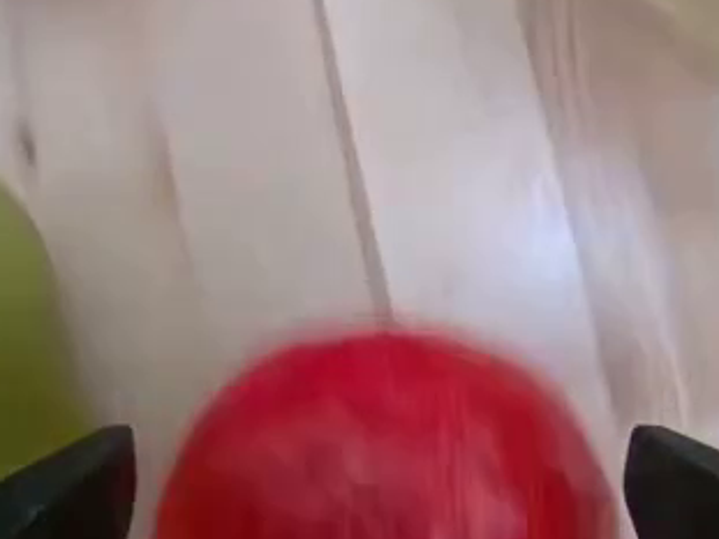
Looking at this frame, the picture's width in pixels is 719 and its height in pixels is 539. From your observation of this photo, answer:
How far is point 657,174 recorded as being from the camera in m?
0.181

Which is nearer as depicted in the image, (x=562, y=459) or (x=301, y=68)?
(x=562, y=459)

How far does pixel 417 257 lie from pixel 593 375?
49 millimetres

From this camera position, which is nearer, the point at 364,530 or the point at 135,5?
the point at 364,530

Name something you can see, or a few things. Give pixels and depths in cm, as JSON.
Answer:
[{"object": "red fruit", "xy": [389, 535], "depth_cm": 10.5}]

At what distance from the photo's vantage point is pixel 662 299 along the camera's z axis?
17.7cm

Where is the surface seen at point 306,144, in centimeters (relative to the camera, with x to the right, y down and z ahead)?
(-1.3, -3.0, 18.3)

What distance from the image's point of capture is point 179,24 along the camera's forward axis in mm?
187

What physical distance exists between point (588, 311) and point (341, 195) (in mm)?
64

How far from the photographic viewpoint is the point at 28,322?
13.4cm

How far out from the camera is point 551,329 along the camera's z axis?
0.176 meters

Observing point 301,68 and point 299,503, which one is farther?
point 301,68

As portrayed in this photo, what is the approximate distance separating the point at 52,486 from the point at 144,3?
0.142 m

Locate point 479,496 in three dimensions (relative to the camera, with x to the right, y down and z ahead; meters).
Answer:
(0.017, 0.033, 0.107)

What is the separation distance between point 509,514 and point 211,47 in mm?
133

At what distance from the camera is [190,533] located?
0.111 meters

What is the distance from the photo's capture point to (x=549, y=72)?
185mm

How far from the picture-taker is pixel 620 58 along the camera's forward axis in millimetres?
185
